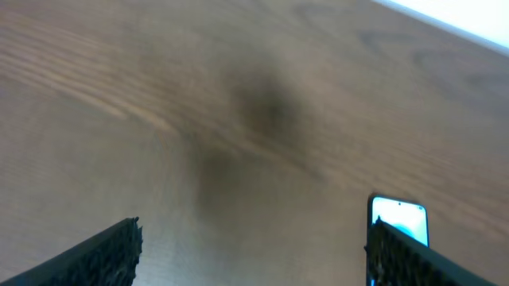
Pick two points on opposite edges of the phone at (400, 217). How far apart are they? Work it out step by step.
True size: about 7.7 cm
Endpoints: (367, 207), (427, 226)
Size in pixels = sqrt((427 - 367)^2 + (226 - 207)^2) = 63 px
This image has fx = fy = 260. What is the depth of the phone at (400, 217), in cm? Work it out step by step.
Distance = focal length * true size / size in pixels = 260 * 7.7 / 63 = 31.8 cm
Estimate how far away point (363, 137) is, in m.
0.34
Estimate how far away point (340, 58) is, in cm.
37.9
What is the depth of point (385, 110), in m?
0.36
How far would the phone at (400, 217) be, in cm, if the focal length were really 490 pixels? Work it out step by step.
Distance = focal length * true size / size in pixels = 490 * 7.7 / 63 = 59.9 cm
